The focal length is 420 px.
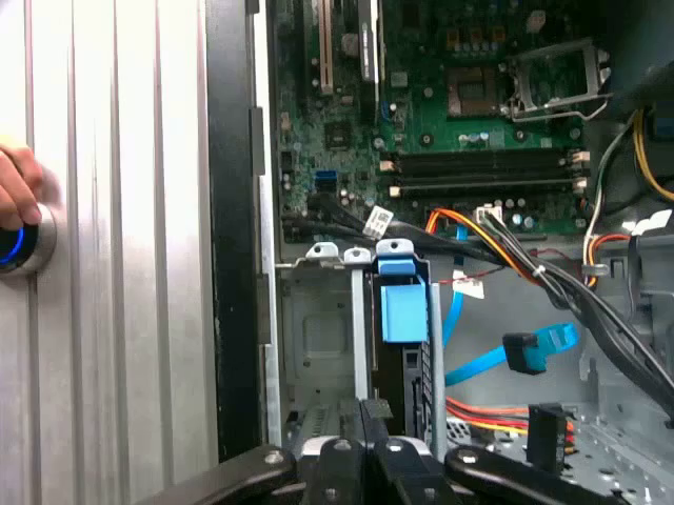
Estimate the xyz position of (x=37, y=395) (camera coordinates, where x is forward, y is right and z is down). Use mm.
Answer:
(369, -266, 123)

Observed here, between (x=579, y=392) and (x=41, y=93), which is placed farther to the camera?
(x=41, y=93)

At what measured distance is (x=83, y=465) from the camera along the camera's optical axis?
36.3 centimetres

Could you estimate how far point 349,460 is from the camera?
0.108 meters

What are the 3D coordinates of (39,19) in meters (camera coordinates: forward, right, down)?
(0.382, -0.273, -0.220)

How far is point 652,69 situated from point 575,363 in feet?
0.723

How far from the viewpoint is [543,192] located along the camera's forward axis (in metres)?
0.330

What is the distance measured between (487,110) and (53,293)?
1.328 feet

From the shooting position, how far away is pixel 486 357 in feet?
0.787

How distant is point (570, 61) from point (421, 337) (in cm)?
26.8

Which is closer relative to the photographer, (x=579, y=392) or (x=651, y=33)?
(x=651, y=33)

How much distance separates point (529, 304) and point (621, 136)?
152 mm

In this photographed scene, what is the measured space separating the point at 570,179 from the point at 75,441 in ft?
1.540

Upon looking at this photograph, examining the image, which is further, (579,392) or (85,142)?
(85,142)

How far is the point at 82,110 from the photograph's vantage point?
1.219 ft

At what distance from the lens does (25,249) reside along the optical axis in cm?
35.4

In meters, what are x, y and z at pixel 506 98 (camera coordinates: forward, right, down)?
(0.334, 0.138, -0.128)

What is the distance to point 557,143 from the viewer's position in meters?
0.331

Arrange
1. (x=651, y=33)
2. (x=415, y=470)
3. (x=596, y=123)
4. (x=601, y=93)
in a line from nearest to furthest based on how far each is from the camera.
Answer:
1. (x=415, y=470)
2. (x=651, y=33)
3. (x=601, y=93)
4. (x=596, y=123)

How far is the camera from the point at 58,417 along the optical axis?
0.365m

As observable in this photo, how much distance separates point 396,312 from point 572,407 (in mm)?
227

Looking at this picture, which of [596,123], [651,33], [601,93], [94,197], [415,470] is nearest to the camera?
[415,470]

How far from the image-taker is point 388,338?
0.199 m
